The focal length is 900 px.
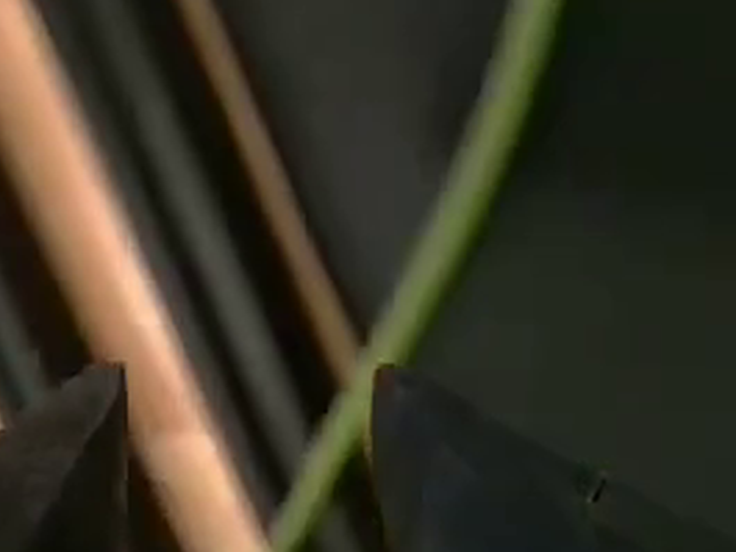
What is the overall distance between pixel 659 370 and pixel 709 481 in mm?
22

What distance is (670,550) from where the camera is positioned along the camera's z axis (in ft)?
0.23

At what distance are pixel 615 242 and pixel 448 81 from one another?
0.04 m

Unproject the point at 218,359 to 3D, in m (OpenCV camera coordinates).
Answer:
(-0.031, 0.017, 0.183)

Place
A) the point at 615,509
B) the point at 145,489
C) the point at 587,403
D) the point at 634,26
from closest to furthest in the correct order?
the point at 615,509 < the point at 634,26 < the point at 587,403 < the point at 145,489

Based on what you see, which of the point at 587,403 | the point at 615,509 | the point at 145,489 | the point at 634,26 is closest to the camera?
the point at 615,509

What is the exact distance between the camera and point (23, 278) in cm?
19.2

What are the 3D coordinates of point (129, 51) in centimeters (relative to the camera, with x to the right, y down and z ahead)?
(-4.6, -4.4, 16.9)

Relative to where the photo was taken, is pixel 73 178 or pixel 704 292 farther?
pixel 73 178

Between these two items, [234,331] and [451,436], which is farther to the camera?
[234,331]

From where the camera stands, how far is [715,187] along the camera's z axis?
0.499ft

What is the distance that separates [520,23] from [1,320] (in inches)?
4.92

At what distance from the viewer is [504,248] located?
0.541ft

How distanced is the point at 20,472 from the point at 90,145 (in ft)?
0.38

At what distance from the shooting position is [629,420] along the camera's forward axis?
169 mm

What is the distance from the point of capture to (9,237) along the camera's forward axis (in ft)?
0.62

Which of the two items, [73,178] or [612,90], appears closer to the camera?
[612,90]

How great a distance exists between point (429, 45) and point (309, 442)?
0.08m

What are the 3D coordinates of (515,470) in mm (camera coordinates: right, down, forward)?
(12, 17, 81)

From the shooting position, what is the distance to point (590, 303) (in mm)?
164

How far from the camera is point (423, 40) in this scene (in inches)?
6.15

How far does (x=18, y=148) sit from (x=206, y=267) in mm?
52

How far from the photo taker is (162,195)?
177mm
